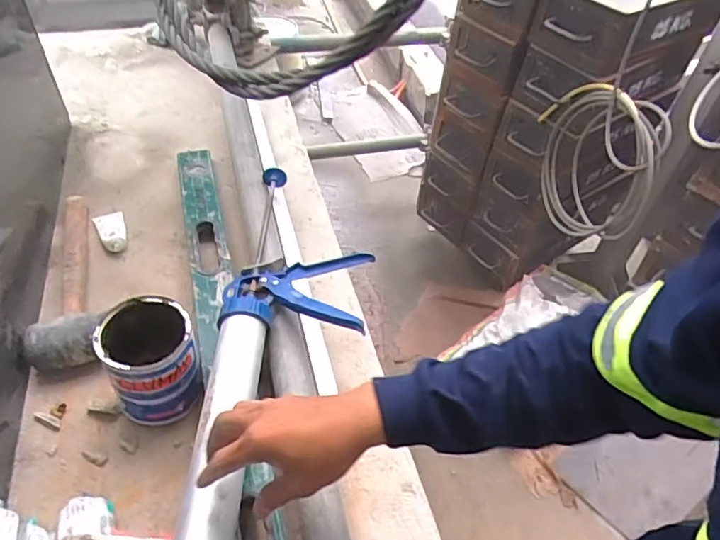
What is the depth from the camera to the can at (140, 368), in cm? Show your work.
Opposite edges: (146, 295), (147, 426)
Physical span across the line of sight ≈ 15.5 cm
Span in the image = √((147 − 146)² + (426 − 295)²) = 131 px
Focal length ≈ 530 px
Distance from the camera = focal length × physical span / span in the image = 530 × 15.5 / 131 = 62.7 cm
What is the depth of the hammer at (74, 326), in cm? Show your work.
Opposite edges: (80, 196), (49, 370)
Physical span across the line of sight ≈ 25.3 cm
Span in the image = √((80 − 49)² + (370 − 196)²) = 177 px
Distance from the camera = focal length × physical span / span in the image = 530 × 25.3 / 177 = 75.8 cm
